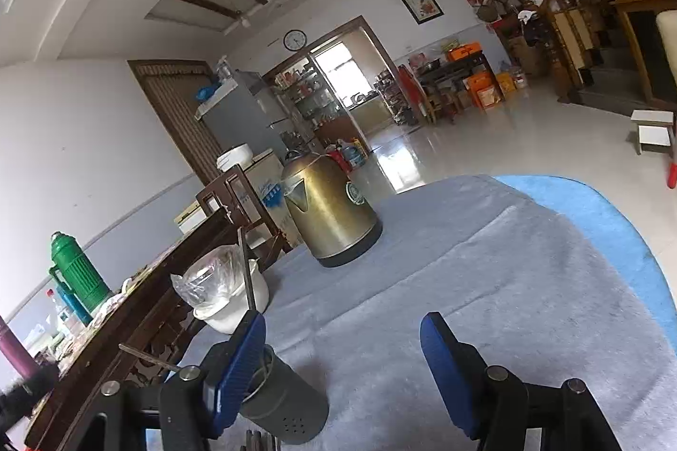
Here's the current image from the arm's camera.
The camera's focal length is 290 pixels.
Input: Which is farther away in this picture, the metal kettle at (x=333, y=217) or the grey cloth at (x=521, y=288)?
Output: the metal kettle
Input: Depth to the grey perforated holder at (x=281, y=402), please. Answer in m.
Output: 0.247 metres
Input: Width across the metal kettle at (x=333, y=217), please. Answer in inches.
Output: 5.5 inches
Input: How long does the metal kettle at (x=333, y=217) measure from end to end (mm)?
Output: 225 millimetres
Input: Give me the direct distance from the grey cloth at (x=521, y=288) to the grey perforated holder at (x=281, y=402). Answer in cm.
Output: 28.5 centimetres
